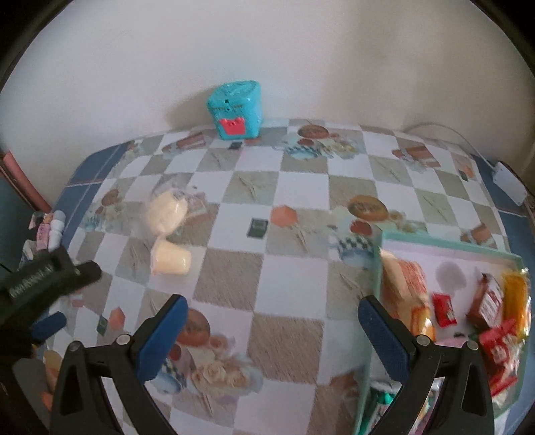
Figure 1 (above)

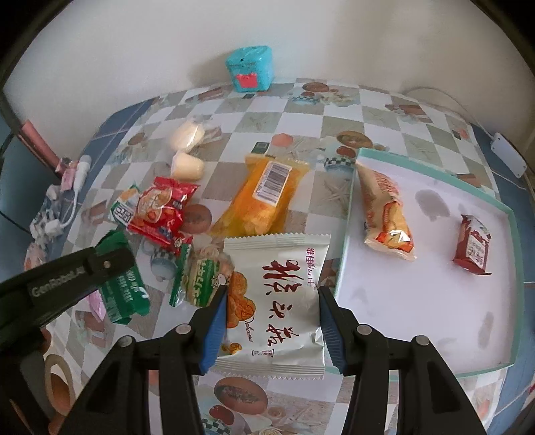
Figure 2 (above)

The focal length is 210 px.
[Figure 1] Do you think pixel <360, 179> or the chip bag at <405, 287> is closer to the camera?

the chip bag at <405, 287>

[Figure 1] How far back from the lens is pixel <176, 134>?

approx. 37.3 cm

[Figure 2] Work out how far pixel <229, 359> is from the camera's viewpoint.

approx. 10.6 cm

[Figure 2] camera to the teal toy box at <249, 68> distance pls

approx. 28.8 cm

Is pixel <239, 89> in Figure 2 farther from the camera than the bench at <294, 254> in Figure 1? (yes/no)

yes

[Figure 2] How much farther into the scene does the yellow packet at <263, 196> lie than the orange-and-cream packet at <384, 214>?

approx. 3.0 cm

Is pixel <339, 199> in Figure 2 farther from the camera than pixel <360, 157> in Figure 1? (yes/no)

no

